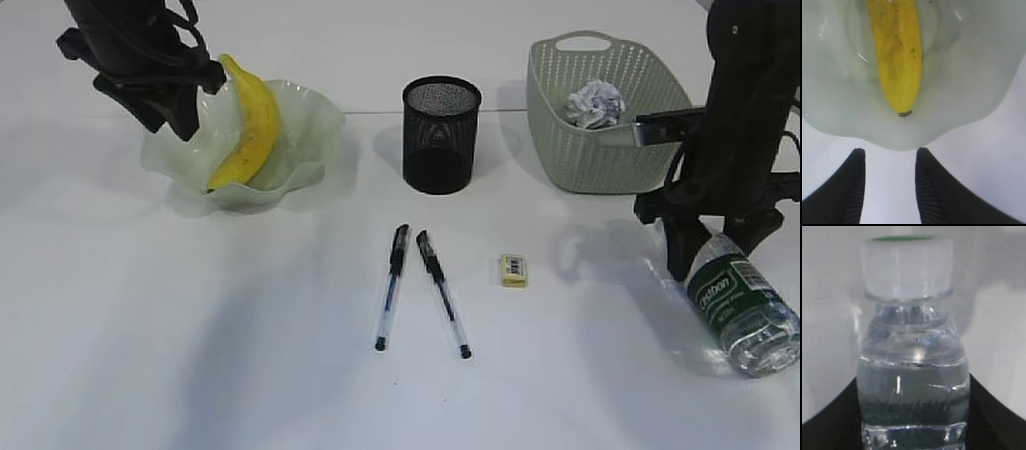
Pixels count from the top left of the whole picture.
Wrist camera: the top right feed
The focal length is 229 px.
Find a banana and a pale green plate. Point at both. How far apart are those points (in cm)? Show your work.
Banana: at (895, 56), depth ~ 18.6 cm
Pale green plate: at (960, 93), depth ~ 22.8 cm
Difference across the image ~ 7.2 cm
Depth difference = 22.8 - 18.6 = 4.2 cm
Distance = sqrt(difference across the image**2 + depth difference**2) = sqrt(7.2**2 + 4.2**2) = 8.3 cm
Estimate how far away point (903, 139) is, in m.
0.24
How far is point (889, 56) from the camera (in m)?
0.19
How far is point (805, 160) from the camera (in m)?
0.24
